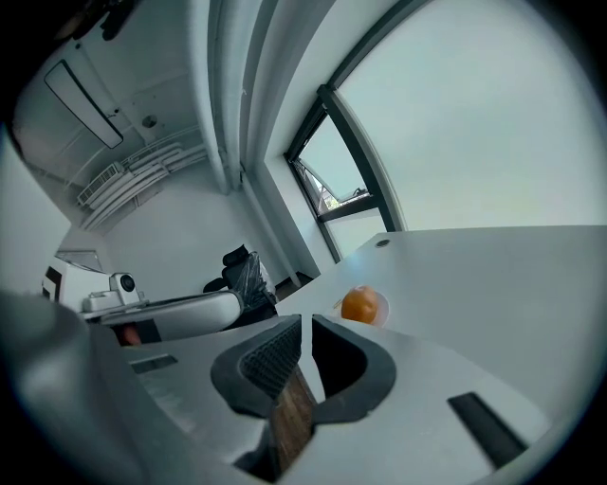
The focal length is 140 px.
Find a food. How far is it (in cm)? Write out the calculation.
Location: (358, 305)
Edge pixels: (341, 305), (377, 305)
Size in the image = 377 − 341 = 36 px
Actual size ≈ 6.8 cm
Depth = focal length × actual size / size in the image = 140 × 6.8 / 36 = 26.4 cm
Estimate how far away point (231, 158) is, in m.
1.413
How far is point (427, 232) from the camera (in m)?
0.448
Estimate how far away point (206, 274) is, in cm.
210.4
